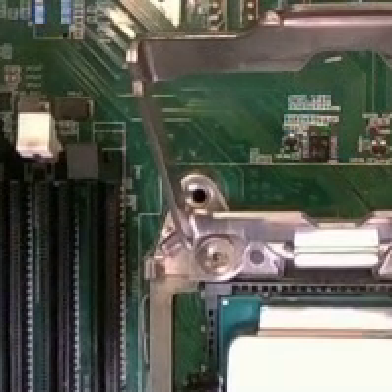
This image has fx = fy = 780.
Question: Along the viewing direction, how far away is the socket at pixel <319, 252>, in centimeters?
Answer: 15.8 cm.

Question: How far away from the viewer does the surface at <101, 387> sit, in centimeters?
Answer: 17.0 cm.

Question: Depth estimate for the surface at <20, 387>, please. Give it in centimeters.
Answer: 17.1 cm.

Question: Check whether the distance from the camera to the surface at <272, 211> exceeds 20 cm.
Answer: No.

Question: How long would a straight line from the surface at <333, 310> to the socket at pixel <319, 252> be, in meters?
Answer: 0.012 m.

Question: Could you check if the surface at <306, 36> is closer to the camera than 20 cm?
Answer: Yes.

